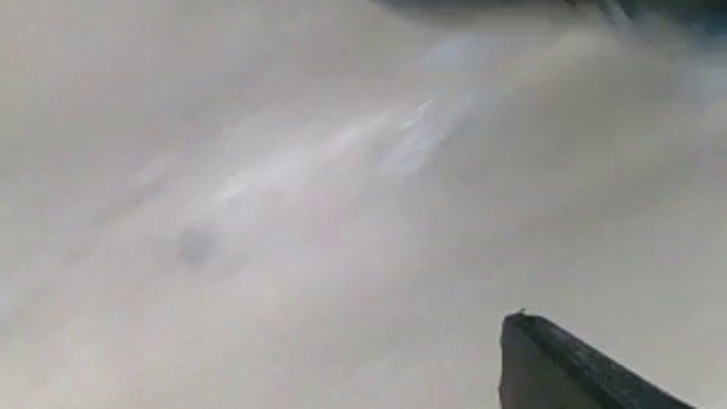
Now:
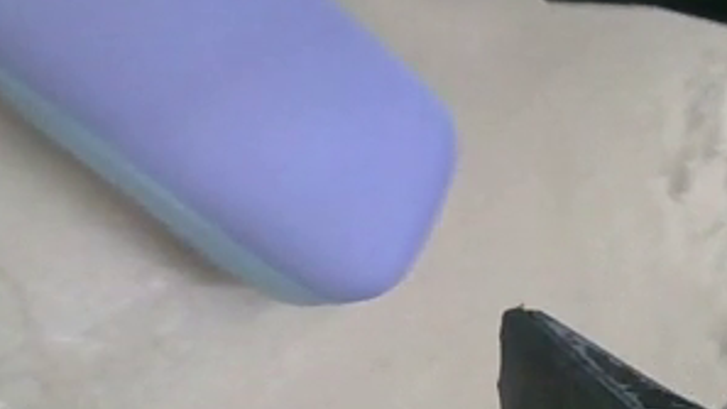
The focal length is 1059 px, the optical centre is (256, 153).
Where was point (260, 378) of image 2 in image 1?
out of view
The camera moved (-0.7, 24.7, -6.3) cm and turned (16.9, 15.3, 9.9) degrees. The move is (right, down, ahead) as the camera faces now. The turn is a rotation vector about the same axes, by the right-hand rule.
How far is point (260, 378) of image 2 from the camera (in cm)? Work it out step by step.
In image 1: out of view, so can't triangulate
Depth by eye ≈ 33.3 cm
